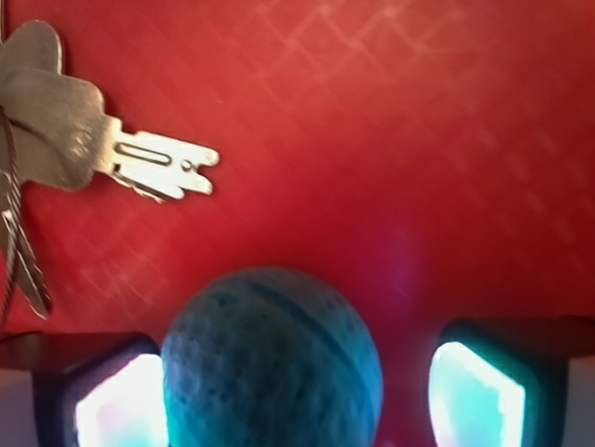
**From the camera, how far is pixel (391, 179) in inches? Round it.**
About 4 inches.

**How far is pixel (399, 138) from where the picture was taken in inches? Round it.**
About 3 inches.

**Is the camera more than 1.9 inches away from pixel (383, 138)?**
Yes.

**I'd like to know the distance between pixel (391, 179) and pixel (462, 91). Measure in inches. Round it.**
About 1 inch.

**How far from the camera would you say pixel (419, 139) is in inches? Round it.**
About 3 inches.

